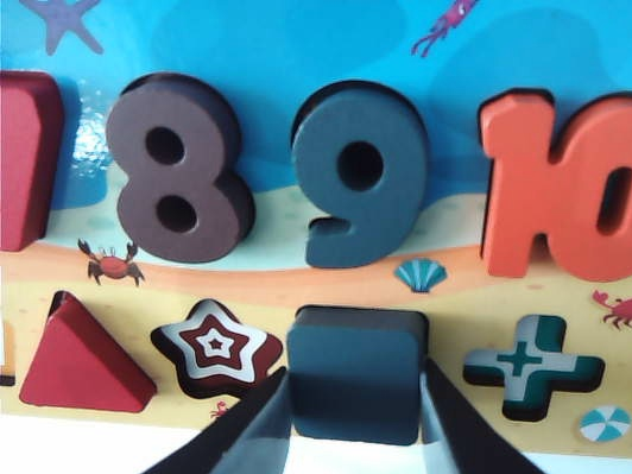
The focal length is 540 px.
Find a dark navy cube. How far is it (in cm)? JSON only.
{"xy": [356, 375], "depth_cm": 11.8}
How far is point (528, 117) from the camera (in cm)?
10.2
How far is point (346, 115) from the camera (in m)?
0.104
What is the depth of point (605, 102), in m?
0.105
